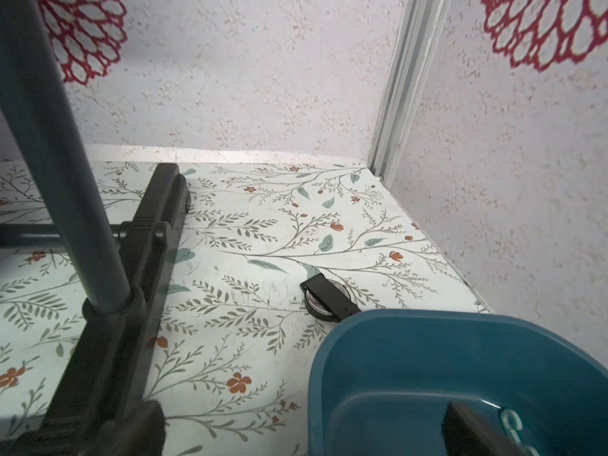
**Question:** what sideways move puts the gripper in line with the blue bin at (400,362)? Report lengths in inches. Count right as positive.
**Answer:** 2.3

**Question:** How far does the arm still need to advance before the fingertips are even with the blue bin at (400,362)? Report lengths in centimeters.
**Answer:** 7.5

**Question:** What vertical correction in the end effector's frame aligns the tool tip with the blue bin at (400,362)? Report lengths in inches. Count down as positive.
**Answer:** 2.1

